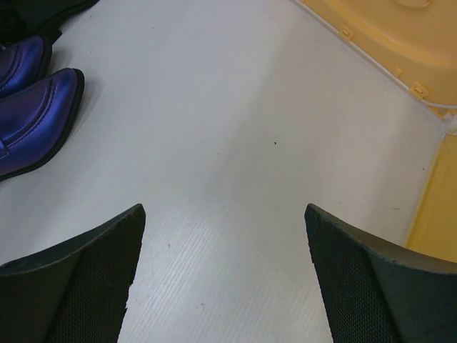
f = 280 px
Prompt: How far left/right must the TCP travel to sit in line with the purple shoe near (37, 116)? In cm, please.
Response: Left: 26.4cm

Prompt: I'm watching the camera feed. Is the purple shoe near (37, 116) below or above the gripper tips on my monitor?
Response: Above

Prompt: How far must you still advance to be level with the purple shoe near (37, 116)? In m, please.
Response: 0.234m

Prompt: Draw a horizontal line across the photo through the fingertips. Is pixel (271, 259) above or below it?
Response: Below

